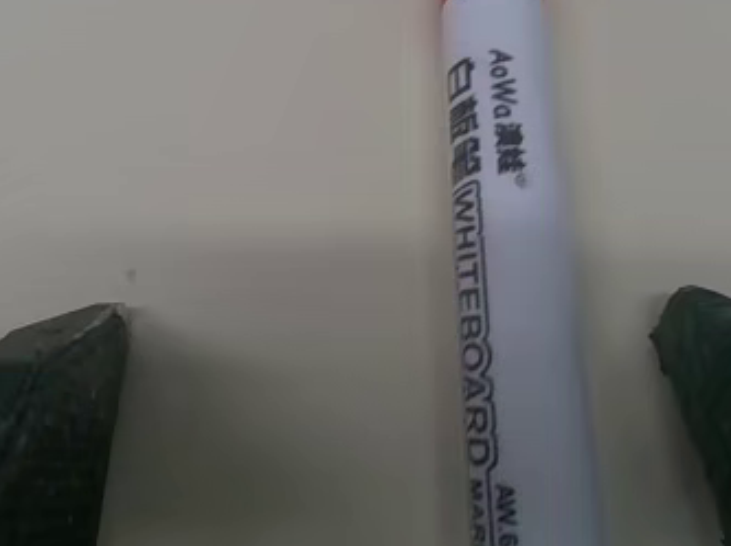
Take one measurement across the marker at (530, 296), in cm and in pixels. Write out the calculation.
Real span ≈ 1.4 cm
Endpoints: (458, 301), (576, 294)
Apparent span = sqrt((576 - 458)^2 + (301 - 294)^2) = 118 px
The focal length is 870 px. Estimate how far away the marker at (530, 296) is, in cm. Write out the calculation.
Distance from the camera = focal length * real span / apparent span = 870 * 1.4 / 118 = 10.3 cm
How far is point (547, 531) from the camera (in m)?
0.09
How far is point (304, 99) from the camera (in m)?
0.12
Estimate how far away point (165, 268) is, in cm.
11.3
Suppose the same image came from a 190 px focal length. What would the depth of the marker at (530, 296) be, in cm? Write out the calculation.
Distance from the camera = focal length * real span / apparent span = 190 * 1.4 / 118 = 2.3 cm
